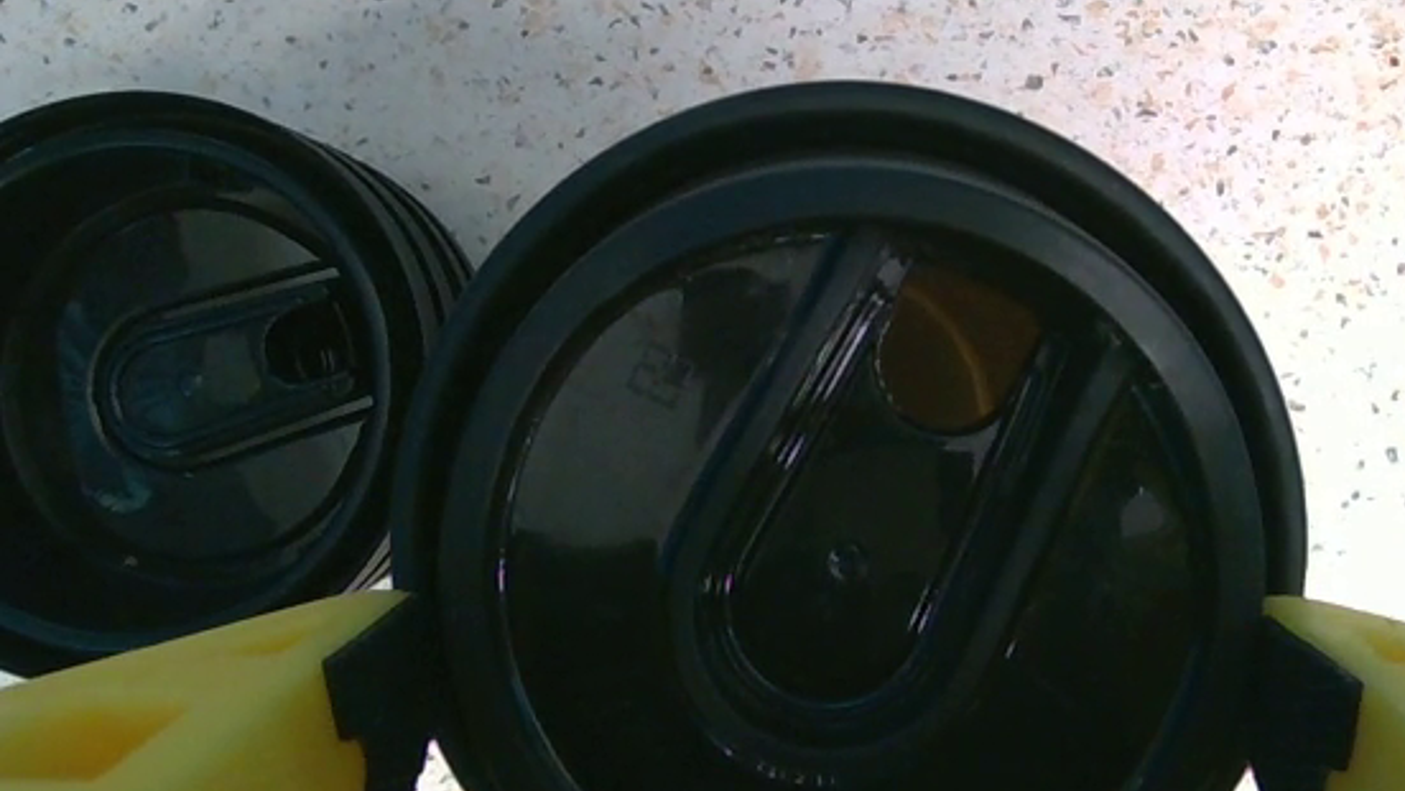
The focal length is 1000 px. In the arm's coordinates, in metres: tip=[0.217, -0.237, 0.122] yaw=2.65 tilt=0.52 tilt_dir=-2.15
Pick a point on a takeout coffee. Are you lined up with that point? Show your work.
Takeout coffee: pixel (858, 537)
Where the gripper would land: (829, 646)
Gap right in the image ≈ 0.002 m
Gap up in the image ≈ 0.010 m
Image right, in the arm's axes = (cos(yaw), sin(yaw)) = (cos(2.65), sin(2.65)) = (-0.882, 0.472)
Image up, in the arm's axes = (-sin(yaw), cos(yaw)) = (-0.472, -0.882)
Move = gap right × image right + gap up × image up = 0.002 × (-0.882, 0.472) + 0.010 × (-0.472, -0.882) = (-0.006, -0.008) m
New position = tip + move = (0.217, -0.237) + (-0.006, -0.008) = (0.211, -0.245) m
Distance to move = √((-0.006)² + (-0.008)²) = 0.010 m
Lined up (within 0.02 m)? 0.010 < 0.02, so yes
